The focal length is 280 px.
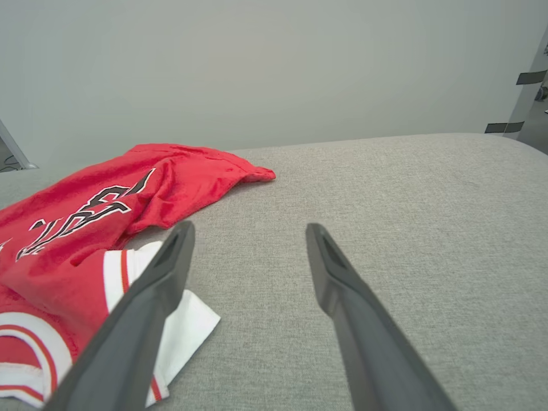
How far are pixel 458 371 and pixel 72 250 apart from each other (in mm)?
295

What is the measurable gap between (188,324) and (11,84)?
2.543 feet

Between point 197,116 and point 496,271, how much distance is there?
1.834 feet

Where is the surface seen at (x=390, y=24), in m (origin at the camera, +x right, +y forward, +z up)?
(0.191, 0.477, 0.299)

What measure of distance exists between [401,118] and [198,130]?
1.381ft

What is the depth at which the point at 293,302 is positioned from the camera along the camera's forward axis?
0.679ft

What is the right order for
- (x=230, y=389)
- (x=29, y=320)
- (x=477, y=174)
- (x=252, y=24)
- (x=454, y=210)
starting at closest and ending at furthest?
(x=230, y=389)
(x=29, y=320)
(x=454, y=210)
(x=477, y=174)
(x=252, y=24)

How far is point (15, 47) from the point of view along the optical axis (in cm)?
52.0

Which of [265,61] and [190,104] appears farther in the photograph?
[190,104]

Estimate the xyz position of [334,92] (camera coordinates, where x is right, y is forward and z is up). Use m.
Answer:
(0.116, 0.553, 0.218)

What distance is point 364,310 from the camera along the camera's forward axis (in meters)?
0.072

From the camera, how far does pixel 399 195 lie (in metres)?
0.302

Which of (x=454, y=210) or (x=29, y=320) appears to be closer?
(x=29, y=320)

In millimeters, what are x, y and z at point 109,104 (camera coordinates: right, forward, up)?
(-374, 594, 231)

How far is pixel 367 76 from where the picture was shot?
20.93 inches

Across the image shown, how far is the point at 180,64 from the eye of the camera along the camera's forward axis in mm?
533

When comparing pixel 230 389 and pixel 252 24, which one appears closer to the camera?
pixel 230 389

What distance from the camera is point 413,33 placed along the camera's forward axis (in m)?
0.484

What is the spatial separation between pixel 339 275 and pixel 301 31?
1.706ft

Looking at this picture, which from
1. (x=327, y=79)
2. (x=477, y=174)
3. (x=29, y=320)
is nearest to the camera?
(x=29, y=320)

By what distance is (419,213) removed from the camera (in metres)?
0.278

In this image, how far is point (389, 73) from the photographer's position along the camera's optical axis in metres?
0.525

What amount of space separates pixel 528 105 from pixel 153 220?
68.5 centimetres
